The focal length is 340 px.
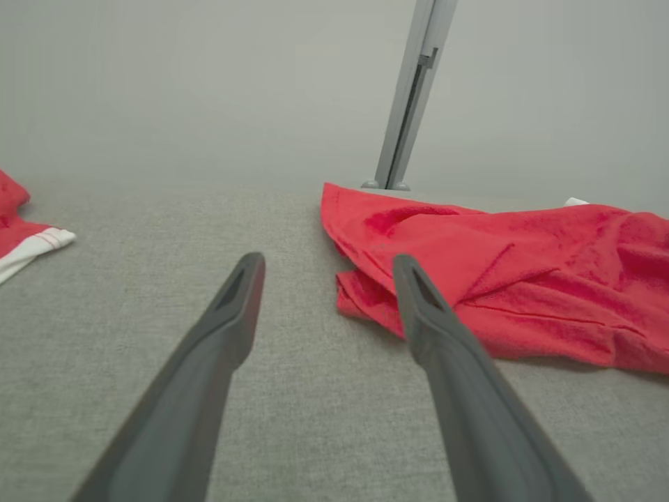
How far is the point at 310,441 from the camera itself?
16.5cm

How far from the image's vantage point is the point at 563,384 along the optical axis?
8.16 inches

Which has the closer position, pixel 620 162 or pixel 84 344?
pixel 84 344

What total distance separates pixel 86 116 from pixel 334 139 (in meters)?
0.44

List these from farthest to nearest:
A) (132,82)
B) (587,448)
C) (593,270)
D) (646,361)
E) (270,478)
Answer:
1. (132,82)
2. (593,270)
3. (646,361)
4. (587,448)
5. (270,478)

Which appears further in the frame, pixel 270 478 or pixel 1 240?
pixel 1 240

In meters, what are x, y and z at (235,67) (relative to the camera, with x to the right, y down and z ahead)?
(-0.166, -0.308, 0.567)

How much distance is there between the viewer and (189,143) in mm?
632

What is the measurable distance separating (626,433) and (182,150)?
0.70 meters

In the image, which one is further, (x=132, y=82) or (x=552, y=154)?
(x=552, y=154)

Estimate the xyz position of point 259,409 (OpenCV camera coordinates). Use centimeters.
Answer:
(-3.7, 7.9, 17.3)

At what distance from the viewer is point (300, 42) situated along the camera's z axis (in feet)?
1.82

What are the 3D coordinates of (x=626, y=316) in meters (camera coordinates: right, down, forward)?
(0.196, 0.044, 0.224)

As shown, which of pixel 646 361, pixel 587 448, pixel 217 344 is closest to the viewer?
pixel 217 344

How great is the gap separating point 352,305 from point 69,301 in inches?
6.92

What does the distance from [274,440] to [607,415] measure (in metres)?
0.19

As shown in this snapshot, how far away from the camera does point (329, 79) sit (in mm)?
596

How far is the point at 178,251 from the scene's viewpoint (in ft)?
0.86

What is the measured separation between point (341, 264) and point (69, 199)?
0.841ft

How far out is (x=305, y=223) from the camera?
0.32 meters

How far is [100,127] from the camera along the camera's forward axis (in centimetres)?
59.5

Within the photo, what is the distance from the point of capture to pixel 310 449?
0.16 m

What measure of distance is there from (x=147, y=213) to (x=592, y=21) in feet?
2.59
